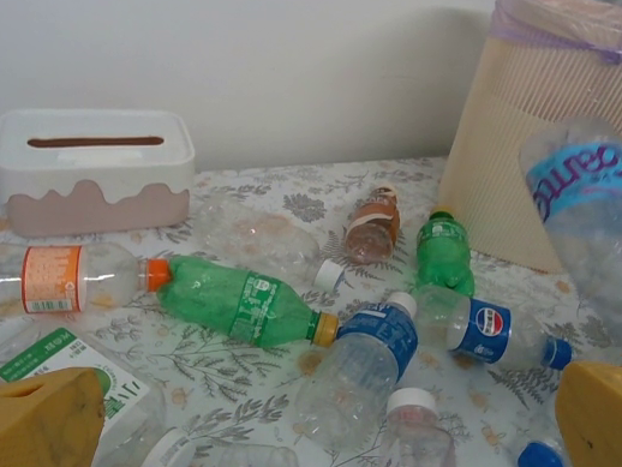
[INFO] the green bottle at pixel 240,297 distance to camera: 412 mm.
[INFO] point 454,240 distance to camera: 530 mm.
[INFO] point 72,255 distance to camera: 404 mm.
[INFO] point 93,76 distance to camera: 563 mm.
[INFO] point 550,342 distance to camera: 468 mm.
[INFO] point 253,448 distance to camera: 316 mm.
